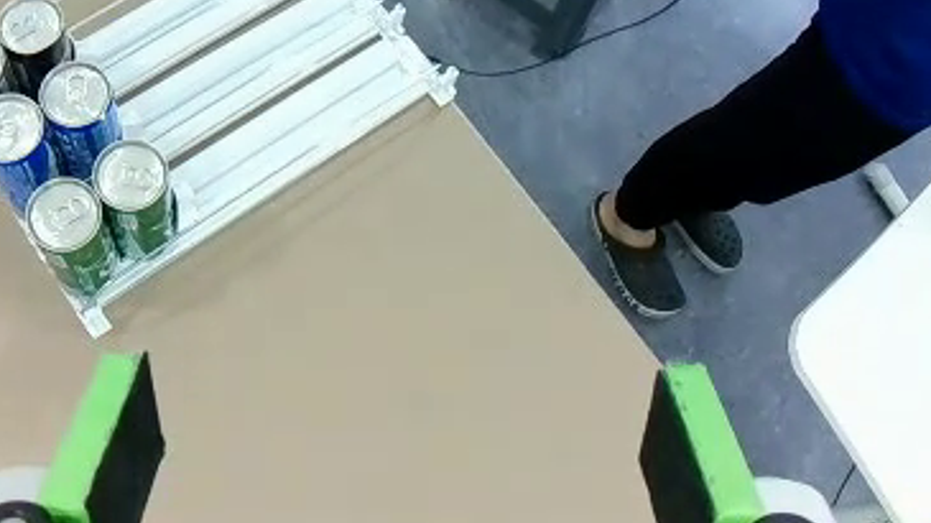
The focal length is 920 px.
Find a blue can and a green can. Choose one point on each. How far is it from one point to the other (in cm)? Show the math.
Blue can: at (11, 128), depth ~ 60.3 cm
Green can: at (128, 174), depth ~ 60.7 cm
Difference across the image ~ 9.1 cm
Depth difference = 60.7 - 60.3 = 0.4 cm
Total distance = sqrt(difference across the image**2 + depth difference**2) = sqrt(9.1**2 + 0.4**2) = 9.1 cm
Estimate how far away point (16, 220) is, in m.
0.719
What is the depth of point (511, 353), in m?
0.743
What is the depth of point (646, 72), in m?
1.964
